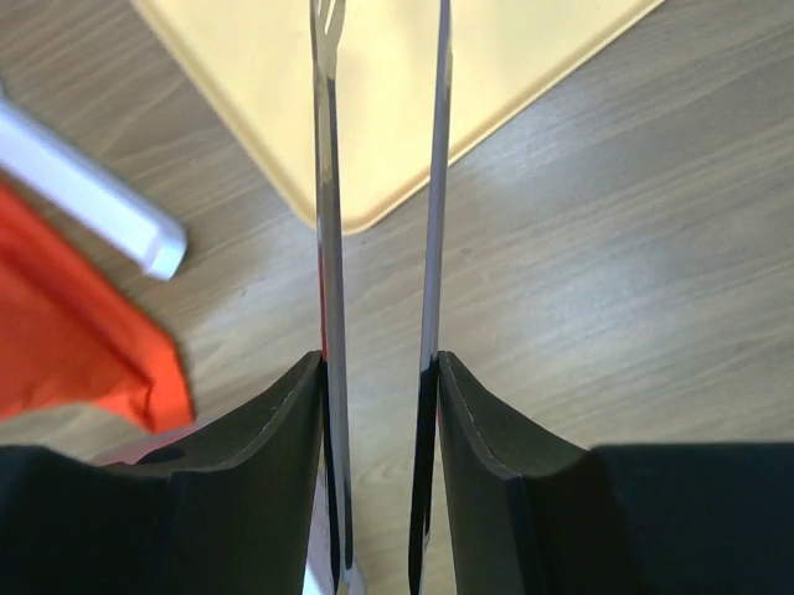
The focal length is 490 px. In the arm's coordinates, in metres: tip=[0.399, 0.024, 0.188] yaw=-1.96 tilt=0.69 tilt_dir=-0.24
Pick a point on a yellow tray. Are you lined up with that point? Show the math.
Yellow tray: at (243, 50)
Going straight down, the gripper lands at: (422, 281)
Offset right in the image ≈ -0.107 m
Offset up in the image ≈ 0.143 m
Image right, in the arm's axes = (cos(yaw), sin(yaw)) = (cos(-1.96), sin(-1.96)) = (-0.379, -0.925)
Image up, in the arm's axes = (-sin(yaw), cos(yaw)) = (0.925, -0.379)
Move = offset right × image right + offset up × image up = -0.107 × (-0.379, -0.925) + 0.143 × (0.925, -0.379) = (0.173, 0.045) m
Goal = tip + move = (0.399, 0.024) + (0.173, 0.045) = (0.572, 0.069) m
Length of the move = √(0.173² + 0.045²) = 0.179 m
Lined up (within 0.02 m)? 0.179 ≥ 0.02, so no
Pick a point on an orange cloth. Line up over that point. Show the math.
Orange cloth: at (78, 343)
Going straight down, the gripper lands at: (422, 281)
Offset right in the image ≈ -0.216 m
Offset up in the image ≈ -0.035 m
Image right, in the arm's axes = (cos(yaw), sin(yaw)) = (cos(-1.96), sin(-1.96)) = (-0.379, -0.925)
Image up, in the arm's axes = (-sin(yaw), cos(yaw)) = (0.925, -0.379)
Move = offset right × image right + offset up × image up = -0.216 × (-0.379, -0.925) + (-0.035) × (0.925, -0.379) = (0.049, 0.213) m
Goal = tip + move = (0.399, 0.024) + (0.049, 0.213) = (0.448, 0.237) m
Length of the move = √(0.049² + 0.213²) = 0.219 m
Lined up already (within 0.02 m)? 0.219 ≥ 0.02, so no
